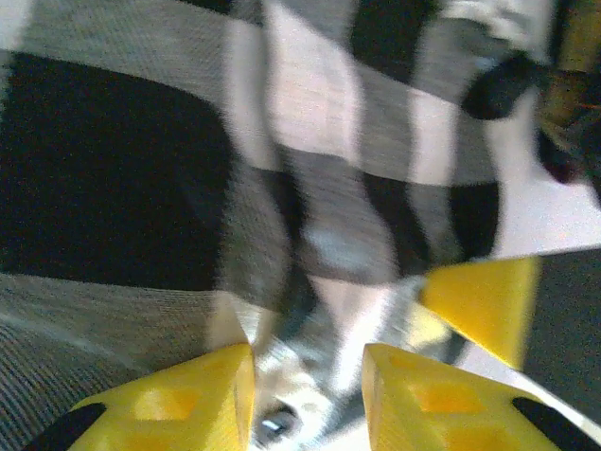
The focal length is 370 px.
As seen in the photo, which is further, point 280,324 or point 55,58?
point 280,324

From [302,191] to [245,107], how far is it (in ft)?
0.081

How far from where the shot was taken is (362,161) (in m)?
0.111

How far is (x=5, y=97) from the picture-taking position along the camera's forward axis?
61mm

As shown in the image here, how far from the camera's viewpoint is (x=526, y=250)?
0.314 m

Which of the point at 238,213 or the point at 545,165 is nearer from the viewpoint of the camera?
the point at 238,213

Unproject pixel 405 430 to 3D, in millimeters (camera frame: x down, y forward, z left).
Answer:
(32, 57, -16)

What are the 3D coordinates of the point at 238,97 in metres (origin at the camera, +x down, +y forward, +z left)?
(-0.029, 0.083, 0.014)

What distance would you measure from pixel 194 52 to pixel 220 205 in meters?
0.032

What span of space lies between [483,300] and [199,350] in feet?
0.303

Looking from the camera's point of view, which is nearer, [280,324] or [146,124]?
[146,124]

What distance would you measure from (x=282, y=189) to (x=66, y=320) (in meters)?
0.052

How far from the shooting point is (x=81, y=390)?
0.070 metres

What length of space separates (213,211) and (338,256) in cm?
3.7

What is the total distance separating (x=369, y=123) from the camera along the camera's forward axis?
113 mm

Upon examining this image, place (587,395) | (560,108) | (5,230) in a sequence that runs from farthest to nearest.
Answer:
(560,108) > (587,395) > (5,230)

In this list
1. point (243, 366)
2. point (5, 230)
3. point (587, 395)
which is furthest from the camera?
point (587, 395)

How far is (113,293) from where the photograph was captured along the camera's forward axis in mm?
70

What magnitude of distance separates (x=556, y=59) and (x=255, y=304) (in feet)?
0.938

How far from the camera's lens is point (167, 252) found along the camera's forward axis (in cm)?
7.5

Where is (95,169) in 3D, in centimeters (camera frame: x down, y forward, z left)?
(-1.0, 6.8, 3.7)

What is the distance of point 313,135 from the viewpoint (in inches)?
3.80

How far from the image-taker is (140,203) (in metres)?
0.072
